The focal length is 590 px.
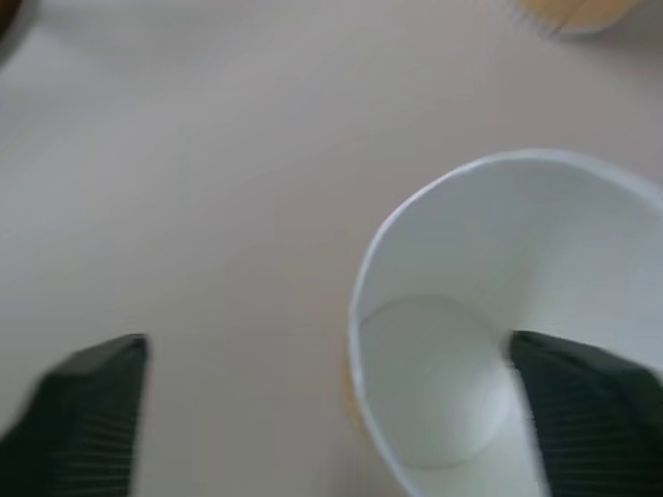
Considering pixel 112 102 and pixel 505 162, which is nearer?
pixel 505 162

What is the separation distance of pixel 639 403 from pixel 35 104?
199mm

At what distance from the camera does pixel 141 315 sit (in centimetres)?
18.1

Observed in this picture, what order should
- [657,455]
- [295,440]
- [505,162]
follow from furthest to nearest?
[295,440]
[505,162]
[657,455]

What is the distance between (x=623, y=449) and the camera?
7.3cm

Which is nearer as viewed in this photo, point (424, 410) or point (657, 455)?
point (657, 455)

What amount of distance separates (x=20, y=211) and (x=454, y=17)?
17.4 cm

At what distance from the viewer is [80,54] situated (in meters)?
0.206

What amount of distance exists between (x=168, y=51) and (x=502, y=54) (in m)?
0.124

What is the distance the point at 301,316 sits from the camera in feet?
0.620

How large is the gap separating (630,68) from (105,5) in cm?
19.8

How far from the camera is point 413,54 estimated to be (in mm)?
228

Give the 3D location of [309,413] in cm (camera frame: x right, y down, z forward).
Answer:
(-0.7, 5.1, 17.9)

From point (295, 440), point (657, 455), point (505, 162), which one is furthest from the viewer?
point (295, 440)

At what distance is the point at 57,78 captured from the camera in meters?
0.202

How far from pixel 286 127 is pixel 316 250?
0.046 meters

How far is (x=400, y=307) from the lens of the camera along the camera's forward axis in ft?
0.636

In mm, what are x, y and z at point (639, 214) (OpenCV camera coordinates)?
(66, -7, 136)

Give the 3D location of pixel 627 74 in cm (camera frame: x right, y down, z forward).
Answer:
(11.1, -6.5, 23.9)

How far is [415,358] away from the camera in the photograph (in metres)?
0.189

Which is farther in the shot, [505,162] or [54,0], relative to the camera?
[54,0]

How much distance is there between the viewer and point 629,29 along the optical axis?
24.6cm

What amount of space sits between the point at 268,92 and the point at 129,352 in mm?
142
